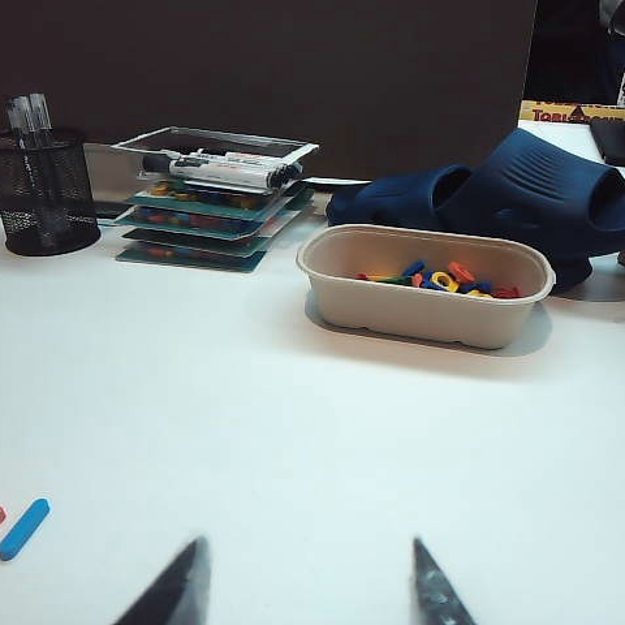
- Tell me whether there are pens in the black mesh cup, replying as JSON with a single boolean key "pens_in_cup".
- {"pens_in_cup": true}
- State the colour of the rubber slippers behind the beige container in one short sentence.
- The slippers are dark blue.
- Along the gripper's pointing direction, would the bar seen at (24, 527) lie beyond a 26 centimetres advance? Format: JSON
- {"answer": false}
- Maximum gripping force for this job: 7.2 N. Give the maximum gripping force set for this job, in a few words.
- 7.2 N
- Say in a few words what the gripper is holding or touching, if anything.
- Nothing, it's empty
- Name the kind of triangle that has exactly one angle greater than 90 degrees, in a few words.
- An obtuse triangle
